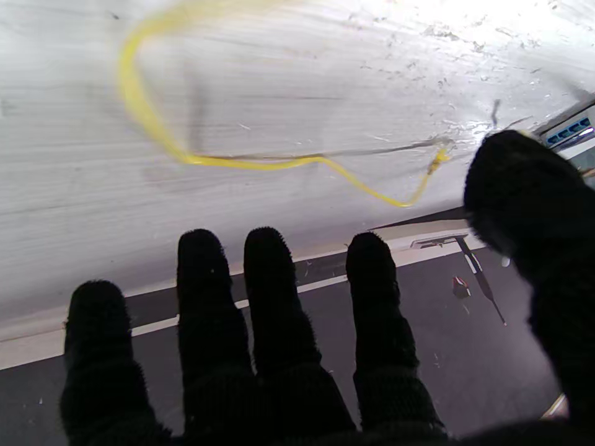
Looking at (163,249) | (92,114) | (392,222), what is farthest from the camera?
(392,222)

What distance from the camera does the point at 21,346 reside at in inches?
18.84

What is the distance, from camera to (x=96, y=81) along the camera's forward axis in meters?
0.151

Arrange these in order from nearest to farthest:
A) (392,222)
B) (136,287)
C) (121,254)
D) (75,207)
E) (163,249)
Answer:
(75,207) → (121,254) → (163,249) → (136,287) → (392,222)

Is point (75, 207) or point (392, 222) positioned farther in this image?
point (392, 222)

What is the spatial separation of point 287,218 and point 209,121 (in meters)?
0.254

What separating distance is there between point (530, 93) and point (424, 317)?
1.825ft

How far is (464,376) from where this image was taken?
734 millimetres

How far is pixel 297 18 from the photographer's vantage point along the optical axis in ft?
0.504

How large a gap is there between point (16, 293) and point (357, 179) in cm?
37.6

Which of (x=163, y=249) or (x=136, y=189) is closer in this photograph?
(x=136, y=189)

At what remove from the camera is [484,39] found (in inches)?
8.38

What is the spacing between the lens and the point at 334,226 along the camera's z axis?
0.588 metres

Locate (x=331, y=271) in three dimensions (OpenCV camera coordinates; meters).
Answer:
(0.072, 0.101, 0.707)

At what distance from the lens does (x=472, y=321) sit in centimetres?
81.7

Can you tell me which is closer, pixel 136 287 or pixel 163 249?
pixel 163 249

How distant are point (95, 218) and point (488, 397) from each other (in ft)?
2.785

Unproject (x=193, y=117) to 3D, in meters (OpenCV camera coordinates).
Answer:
(-0.058, -0.059, 0.194)

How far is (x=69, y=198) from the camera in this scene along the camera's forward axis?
0.229 metres

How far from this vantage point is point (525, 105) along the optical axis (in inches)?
13.72

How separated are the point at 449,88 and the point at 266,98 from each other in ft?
0.505

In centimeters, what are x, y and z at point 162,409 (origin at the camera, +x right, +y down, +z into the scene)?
(-19.9, 27.8, 51.2)

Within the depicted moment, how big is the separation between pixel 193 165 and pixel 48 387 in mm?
438
